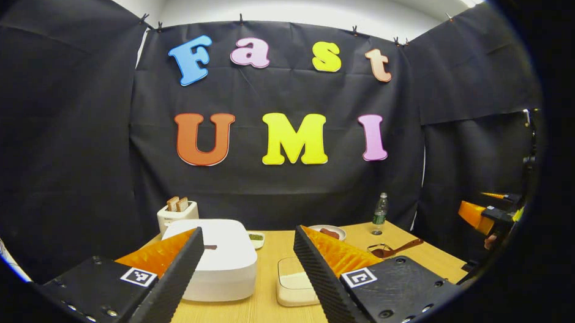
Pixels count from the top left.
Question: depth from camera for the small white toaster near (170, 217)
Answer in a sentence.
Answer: As far as I can tell, the small white toaster near (170, 217) is 58.3 cm from the camera.

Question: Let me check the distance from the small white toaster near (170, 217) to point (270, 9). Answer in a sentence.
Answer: Going straight from the small white toaster near (170, 217) to point (270, 9) covers 146.2 cm.

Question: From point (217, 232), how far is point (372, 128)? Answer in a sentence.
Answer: Point (217, 232) and point (372, 128) sit about 99.5 cm from each other.

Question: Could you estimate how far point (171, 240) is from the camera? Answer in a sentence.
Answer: The distance from the camera to point (171, 240) is 10.4 cm.

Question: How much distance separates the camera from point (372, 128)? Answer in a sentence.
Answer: The depth of point (372, 128) is 105.7 cm.

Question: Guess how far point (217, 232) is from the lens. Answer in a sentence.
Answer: The scene depth at point (217, 232) is 48.7 cm.

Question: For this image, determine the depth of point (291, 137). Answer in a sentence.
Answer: From where the picture was taken, point (291, 137) is about 101.8 cm away.

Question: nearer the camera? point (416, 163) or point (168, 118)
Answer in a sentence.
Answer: Looking at point (416, 163) and point (168, 118), what sits nearer the lens is point (168, 118).

